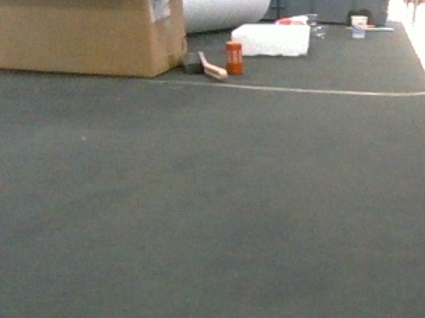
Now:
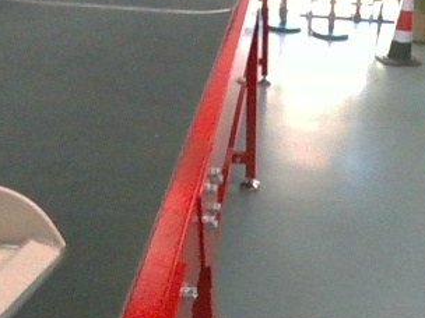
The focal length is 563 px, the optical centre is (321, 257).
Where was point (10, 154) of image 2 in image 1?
[316, 226]
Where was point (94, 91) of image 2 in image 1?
[353, 167]
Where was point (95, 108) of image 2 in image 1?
[364, 183]
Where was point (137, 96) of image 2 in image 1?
[395, 173]
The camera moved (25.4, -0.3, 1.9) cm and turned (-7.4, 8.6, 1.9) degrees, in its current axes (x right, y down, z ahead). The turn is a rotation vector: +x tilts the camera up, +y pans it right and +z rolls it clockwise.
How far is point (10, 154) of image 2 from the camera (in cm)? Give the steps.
Match in image 1: (316, 226)
Lens distortion: small
Corrected for the turn = (316, 226) rotated by (7.4, -8.6, -1.9) degrees = (228, 153)
Shift in x = 228 - 10 = 218 px
Pixels from centre = 228 - 321 = -93 px
Depth = (focal length · move right - pixels from centre · move ahead) / shift = (563 · 25.4 - (-93) · 1.9) / 218 = (14300.2 - (-176.7)) / 218 = 14476.9 / 218 = 66.4 cm
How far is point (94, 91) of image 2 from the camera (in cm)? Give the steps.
Match in image 1: (353, 167)
Lens distortion: small
Corrected for the turn = (353, 167) rotated by (7.4, -8.6, -1.9) degrees = (264, 90)
Shift in x = 264 - 94 = 170 px
Pixels from centre = 264 - 321 = -57 px
Depth = (focal length · move right - pixels from centre · move ahead) / shift = (563 · 25.4 - (-57) · 1.9) / 170 = (14300.2 - (-108.3)) / 170 = 14408.5 / 170 = 84.8 cm
